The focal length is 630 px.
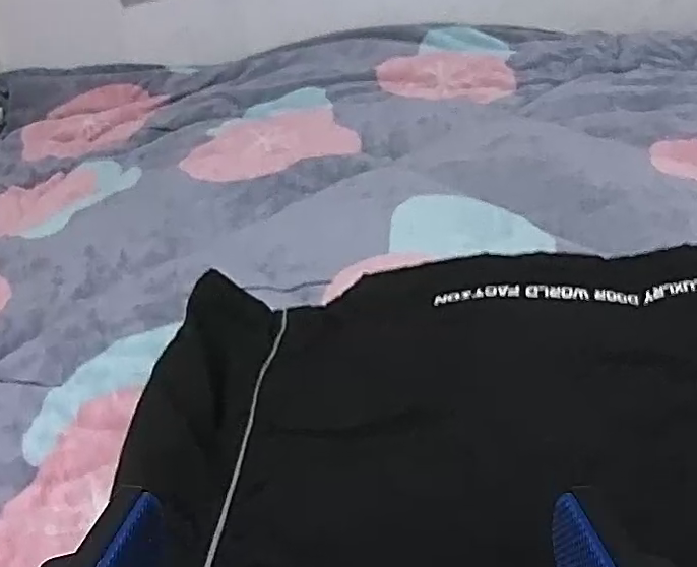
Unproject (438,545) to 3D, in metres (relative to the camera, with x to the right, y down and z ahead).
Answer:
(0.038, 0.111, 0.248)

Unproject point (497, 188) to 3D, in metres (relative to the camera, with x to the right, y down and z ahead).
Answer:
(0.158, -0.103, 0.653)

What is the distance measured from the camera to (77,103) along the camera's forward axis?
1.09 metres

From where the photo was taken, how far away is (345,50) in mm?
1043

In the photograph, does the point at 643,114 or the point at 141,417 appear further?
the point at 643,114

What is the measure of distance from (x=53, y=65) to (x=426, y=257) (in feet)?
3.18

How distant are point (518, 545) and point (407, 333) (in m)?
0.14

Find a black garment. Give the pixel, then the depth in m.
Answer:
(537, 475), 0.265 m

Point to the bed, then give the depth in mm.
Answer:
[478,138], 755 mm

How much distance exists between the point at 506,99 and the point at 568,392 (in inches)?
26.53

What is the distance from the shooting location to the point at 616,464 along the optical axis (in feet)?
0.86

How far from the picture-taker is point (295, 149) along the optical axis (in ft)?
2.65

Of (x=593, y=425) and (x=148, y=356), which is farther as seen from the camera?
(x=148, y=356)

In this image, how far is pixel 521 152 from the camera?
2.337 feet

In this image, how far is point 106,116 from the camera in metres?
1.04

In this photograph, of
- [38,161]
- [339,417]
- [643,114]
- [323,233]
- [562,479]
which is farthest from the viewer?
[38,161]

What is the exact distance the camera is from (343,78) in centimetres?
98.7

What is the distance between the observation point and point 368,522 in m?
0.26

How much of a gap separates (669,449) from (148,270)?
50.9cm
